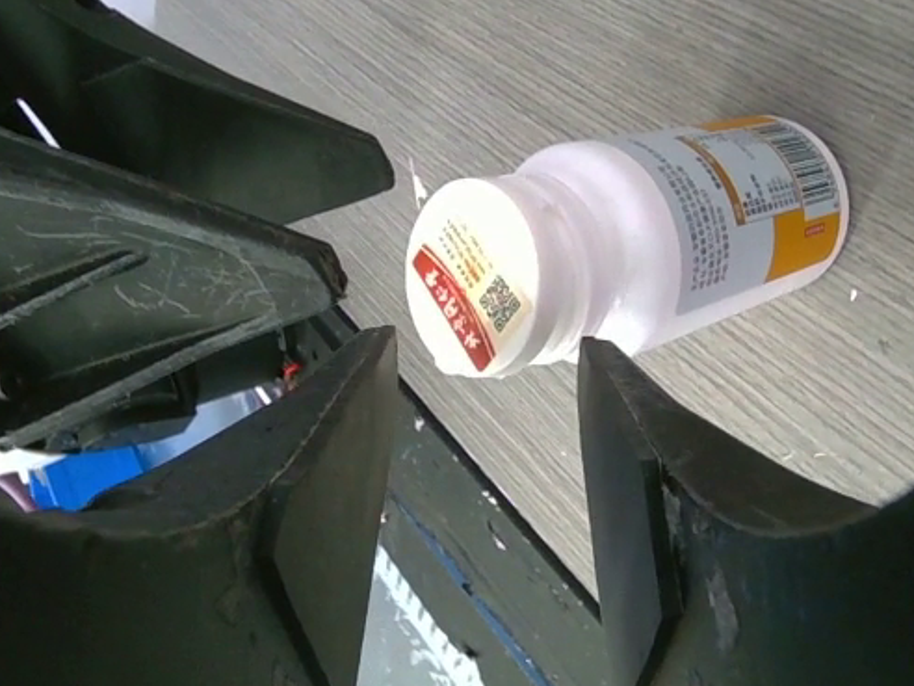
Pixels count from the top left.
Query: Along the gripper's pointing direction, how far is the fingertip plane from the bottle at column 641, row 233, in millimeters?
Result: Approx. 24 mm.
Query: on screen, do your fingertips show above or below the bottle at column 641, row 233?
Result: Below.
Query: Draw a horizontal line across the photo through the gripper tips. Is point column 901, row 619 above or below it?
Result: Below.
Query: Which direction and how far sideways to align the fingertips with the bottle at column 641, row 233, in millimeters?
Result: 32 mm right.
